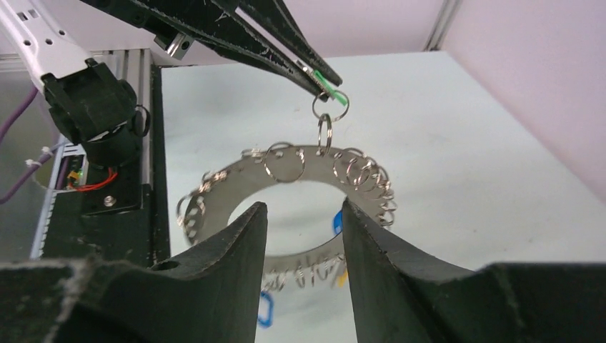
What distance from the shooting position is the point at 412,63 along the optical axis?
2.468ft

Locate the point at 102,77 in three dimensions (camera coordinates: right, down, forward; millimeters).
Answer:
(-238, -112, 358)

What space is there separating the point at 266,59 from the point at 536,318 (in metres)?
0.14

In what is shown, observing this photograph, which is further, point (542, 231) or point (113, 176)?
point (542, 231)

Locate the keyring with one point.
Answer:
(229, 183)

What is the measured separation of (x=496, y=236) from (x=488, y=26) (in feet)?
1.65

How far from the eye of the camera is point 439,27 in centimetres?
81.2

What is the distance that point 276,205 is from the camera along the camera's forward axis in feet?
1.48

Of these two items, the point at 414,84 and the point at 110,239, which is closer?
the point at 110,239

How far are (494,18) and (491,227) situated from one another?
0.49m

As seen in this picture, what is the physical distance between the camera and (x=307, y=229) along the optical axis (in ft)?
1.42

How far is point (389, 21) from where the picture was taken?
77.7cm

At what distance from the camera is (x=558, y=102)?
578 mm

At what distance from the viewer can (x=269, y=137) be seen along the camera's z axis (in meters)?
0.54

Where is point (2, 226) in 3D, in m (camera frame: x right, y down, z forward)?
(-0.380, 0.067, 0.382)

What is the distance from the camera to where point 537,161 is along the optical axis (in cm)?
57.7

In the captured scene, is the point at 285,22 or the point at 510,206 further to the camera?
the point at 510,206

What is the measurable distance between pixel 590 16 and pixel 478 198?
362 mm
